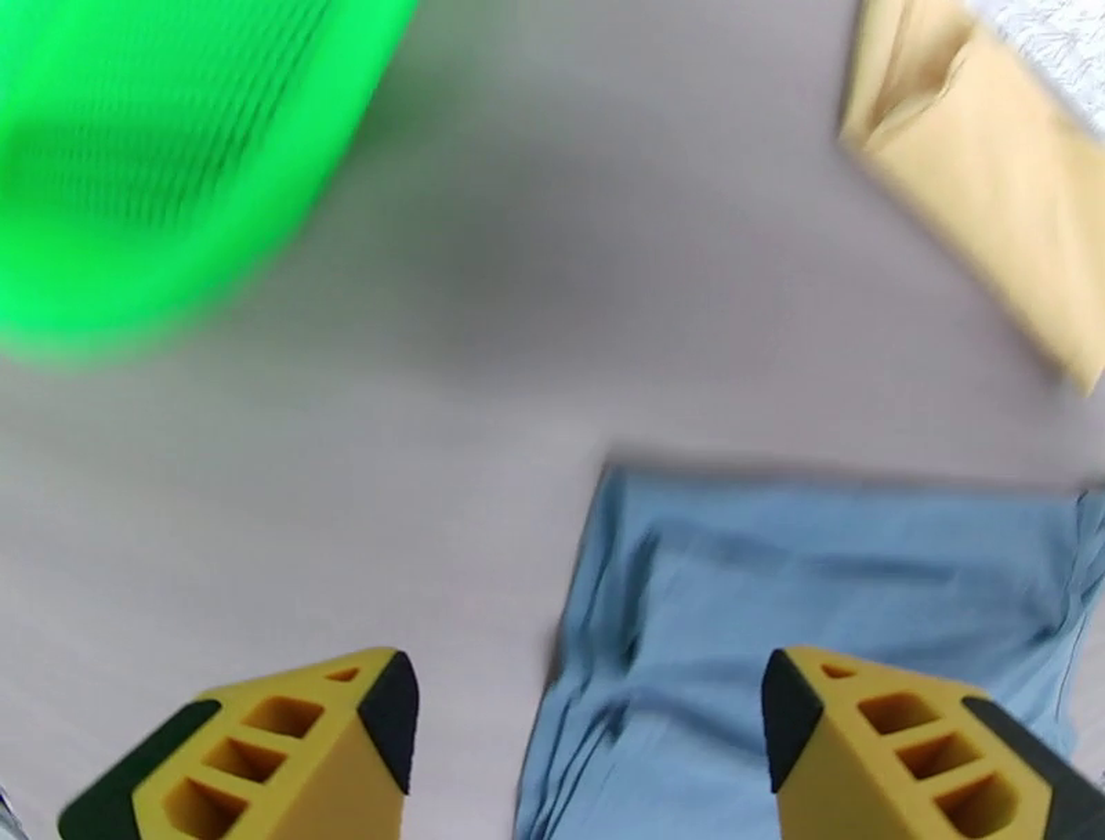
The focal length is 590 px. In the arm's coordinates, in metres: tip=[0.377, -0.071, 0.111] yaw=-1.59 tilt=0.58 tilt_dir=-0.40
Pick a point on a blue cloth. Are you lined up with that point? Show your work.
Blue cloth: at (699, 575)
Spot straight below the gripper: (501, 570)
Offset right in the image ≈ 0.073 m
Offset up in the image ≈ -0.007 m
Image right, in the arm's axes = (cos(yaw), sin(yaw)) = (cos(-1.59), sin(-1.59)) = (-0.019, -1.000)
Image up, in the arm's axes = (-sin(yaw), cos(yaw)) = (1.000, -0.019)
Move = offset right × image right + offset up × image up = 0.073 × (-0.019, -1.000) + (-0.007) × (1.000, -0.019) = (-0.008, -0.073) m
New position = tip + move = (0.377, -0.071) + (-0.008, -0.073) = (0.369, -0.144) m
Distance to move = √((-0.008)² + (-0.073)²) = 0.073 m
Lined up (within 0.02 m)? 0.073 ≥ 0.02, so no
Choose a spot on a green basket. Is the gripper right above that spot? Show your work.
Green basket: at (174, 133)
Spot straight below the gripper: (501, 570)
Offset right in the image ≈ -0.133 m
Offset up in the image ≈ 0.156 m
Image right, in the arm's axes = (cos(yaw), sin(yaw)) = (cos(-1.59), sin(-1.59)) = (-0.019, -1.000)
Image up, in the arm's axes = (-sin(yaw), cos(yaw)) = (1.000, -0.019)
Move = offset right × image right + offset up × image up = -0.133 × (-0.019, -1.000) + 0.156 × (1.000, -0.019) = (0.159, 0.130) m
New position = tip + move = (0.377, -0.071) + (0.159, 0.130) = (0.536, 0.059) m
Distance to move = √(0.159² + 0.130²) = 0.205 m
Lined up (within 0.02 m)? 0.205 ≥ 0.02, so no
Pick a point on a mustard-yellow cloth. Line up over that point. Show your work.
Mustard-yellow cloth: at (953, 123)
Spot straight below the gripper: (501, 570)
Offset right in the image ≈ 0.205 m
Offset up in the image ≈ 0.195 m
Image right, in the arm's axes = (cos(yaw), sin(yaw)) = (cos(-1.59), sin(-1.59)) = (-0.019, -1.000)
Image up, in the arm's axes = (-sin(yaw), cos(yaw)) = (1.000, -0.019)
Move = offset right × image right + offset up × image up = 0.205 × (-0.019, -1.000) + 0.195 × (1.000, -0.019) = (0.191, -0.209) m
New position = tip + move = (0.377, -0.071) + (0.191, -0.209) = (0.568, -0.280) m
Distance to move = √(0.191² + (-0.209)²) = 0.283 m
Lined up before moving (within 0.02 m)? 0.283 ≥ 0.02, so no
